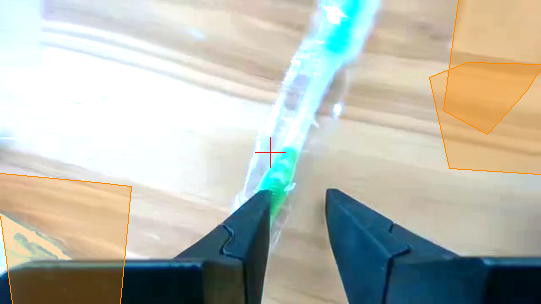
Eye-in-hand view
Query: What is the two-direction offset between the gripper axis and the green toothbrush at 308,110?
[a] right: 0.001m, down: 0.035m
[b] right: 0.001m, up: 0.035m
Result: b
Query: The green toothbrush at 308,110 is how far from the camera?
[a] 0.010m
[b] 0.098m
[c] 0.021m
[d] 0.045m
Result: b
